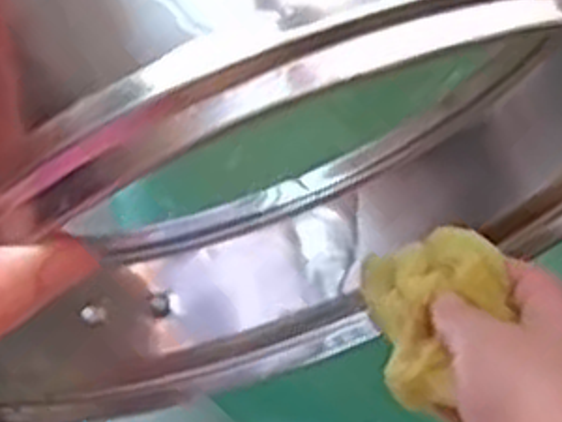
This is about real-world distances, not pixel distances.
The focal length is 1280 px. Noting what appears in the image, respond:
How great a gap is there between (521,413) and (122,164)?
0.567 ft

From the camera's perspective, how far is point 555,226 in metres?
0.533

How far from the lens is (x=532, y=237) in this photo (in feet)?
1.774

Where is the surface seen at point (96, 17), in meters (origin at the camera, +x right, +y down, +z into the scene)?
(-0.045, -0.047, 0.316)

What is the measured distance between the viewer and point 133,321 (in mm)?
540

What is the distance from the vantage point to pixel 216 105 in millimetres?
302

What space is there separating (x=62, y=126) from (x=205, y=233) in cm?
27.0

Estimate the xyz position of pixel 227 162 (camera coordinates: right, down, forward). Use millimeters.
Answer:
(-26, -23, 618)

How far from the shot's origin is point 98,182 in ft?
1.007

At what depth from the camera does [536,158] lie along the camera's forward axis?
53.3 cm

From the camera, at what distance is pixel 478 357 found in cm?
44.1

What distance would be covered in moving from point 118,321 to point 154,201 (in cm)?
9.1

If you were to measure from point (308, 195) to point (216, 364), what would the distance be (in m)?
0.089

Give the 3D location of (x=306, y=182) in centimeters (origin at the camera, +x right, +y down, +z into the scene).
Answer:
(1.2, -1.3, 58.5)

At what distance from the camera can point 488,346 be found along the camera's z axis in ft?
1.458

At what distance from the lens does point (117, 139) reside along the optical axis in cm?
30.5
